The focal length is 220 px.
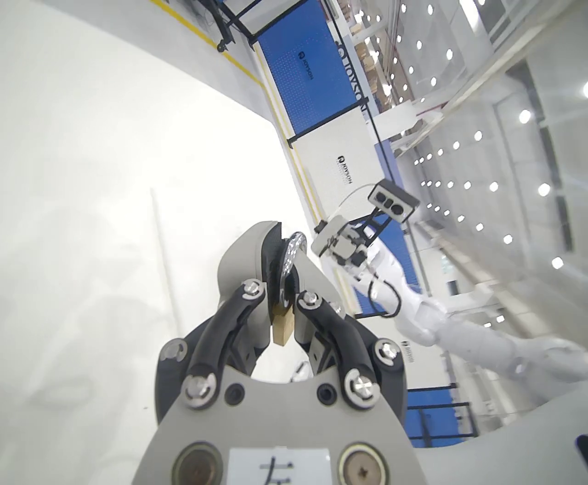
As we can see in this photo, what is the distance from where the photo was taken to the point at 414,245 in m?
2.961

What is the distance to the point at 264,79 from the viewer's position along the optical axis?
2927mm

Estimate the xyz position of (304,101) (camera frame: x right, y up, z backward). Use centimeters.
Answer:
(24.9, 189.4, -291.2)

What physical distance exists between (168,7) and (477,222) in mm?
7534

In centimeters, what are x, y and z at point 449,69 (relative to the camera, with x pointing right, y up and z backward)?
(414.1, 440.4, -518.0)

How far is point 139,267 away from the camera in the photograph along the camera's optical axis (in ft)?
0.737

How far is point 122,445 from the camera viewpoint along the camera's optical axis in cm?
16.8

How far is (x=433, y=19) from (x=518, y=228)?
552.9cm

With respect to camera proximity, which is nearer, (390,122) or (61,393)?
(61,393)

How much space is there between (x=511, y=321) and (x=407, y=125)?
213.69 inches

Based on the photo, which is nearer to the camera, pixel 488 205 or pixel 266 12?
pixel 266 12

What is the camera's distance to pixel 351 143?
287.2 centimetres

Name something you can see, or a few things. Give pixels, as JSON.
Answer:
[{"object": "silver shackle", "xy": [291, 254]}]

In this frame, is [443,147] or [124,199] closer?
[124,199]

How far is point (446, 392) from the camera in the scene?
10.924 ft

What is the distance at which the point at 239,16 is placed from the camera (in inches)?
88.61

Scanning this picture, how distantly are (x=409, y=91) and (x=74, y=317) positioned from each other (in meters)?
8.220

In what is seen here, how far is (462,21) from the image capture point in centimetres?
428.3
